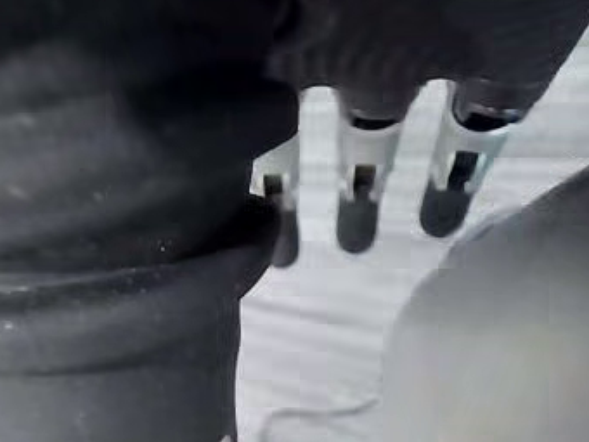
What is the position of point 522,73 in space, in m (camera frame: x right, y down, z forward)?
(0.042, -0.027, 0.103)

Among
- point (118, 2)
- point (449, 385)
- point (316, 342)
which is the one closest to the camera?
point (118, 2)

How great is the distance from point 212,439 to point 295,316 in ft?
2.346

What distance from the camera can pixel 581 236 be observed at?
0.103m

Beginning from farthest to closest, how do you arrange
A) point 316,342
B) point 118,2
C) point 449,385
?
point 316,342, point 449,385, point 118,2

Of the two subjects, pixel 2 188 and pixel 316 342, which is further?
pixel 316 342

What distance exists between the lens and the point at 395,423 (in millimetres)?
110

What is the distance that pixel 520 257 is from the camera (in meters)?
0.117

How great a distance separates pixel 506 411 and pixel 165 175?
0.076 metres

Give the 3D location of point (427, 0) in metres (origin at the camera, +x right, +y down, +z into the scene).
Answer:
(0.019, -0.030, 0.081)

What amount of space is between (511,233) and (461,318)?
1.22 inches

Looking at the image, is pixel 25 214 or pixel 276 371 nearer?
pixel 25 214

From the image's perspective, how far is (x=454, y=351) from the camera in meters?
0.109

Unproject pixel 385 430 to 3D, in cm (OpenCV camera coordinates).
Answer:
(2.1, 4.8, 11.4)

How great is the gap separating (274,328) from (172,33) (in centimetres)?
75.0

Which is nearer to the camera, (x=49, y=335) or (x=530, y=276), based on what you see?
(x=49, y=335)

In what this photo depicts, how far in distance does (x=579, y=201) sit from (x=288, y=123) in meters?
0.074

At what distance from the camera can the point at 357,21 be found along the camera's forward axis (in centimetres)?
8.0

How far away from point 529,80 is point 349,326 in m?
0.638

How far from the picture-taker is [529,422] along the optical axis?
88 millimetres

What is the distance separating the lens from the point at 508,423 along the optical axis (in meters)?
0.090

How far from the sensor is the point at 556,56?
0.346 feet

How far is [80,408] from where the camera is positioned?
0.052 metres
